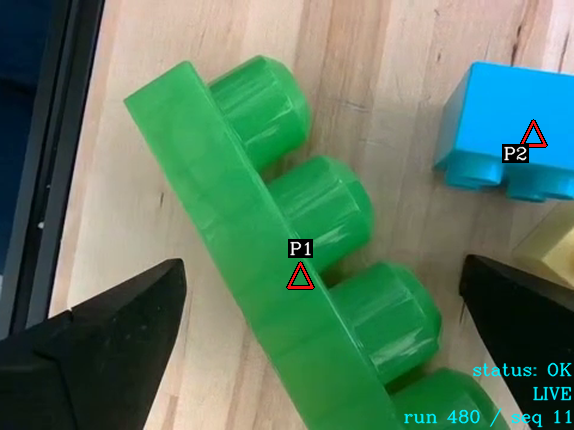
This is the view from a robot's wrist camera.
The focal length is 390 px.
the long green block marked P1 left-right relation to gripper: Left.
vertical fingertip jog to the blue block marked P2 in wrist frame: Up by 44 millimetres.
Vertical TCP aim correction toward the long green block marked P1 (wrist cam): Up.
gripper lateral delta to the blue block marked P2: Right by 35 millimetres.
